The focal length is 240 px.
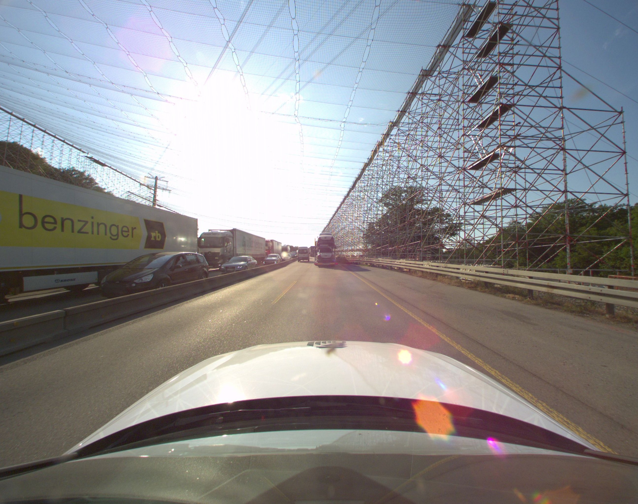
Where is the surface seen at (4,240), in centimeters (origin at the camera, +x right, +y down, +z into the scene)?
(-872, -28, 653)

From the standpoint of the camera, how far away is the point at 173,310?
649cm

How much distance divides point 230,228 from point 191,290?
52.8 ft

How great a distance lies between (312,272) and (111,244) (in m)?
12.1

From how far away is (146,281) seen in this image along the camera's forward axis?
8.16 metres

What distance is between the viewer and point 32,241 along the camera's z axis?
7146 millimetres

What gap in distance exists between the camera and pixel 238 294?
9139 mm

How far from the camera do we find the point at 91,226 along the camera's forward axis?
8952 mm

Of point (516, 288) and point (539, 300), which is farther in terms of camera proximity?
point (516, 288)

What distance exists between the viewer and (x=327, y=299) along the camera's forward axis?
7.76m

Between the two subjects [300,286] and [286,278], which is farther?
[286,278]

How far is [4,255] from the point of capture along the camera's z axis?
21.3ft

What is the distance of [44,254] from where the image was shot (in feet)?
24.5

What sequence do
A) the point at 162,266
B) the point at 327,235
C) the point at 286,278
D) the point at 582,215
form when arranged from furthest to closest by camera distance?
the point at 582,215 > the point at 327,235 > the point at 286,278 > the point at 162,266

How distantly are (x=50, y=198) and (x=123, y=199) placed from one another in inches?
113

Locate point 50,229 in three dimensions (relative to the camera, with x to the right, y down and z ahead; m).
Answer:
(-8.70, -0.65, 7.60)

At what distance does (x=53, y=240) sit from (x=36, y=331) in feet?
17.9

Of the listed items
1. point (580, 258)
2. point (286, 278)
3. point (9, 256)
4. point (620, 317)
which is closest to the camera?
point (620, 317)

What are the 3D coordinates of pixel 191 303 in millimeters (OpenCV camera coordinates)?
(-4103, 1635, 7423)

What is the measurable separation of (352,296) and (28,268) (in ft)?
32.3

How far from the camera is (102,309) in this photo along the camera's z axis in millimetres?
5306

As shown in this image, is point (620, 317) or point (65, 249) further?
point (65, 249)

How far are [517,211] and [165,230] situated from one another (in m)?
19.7
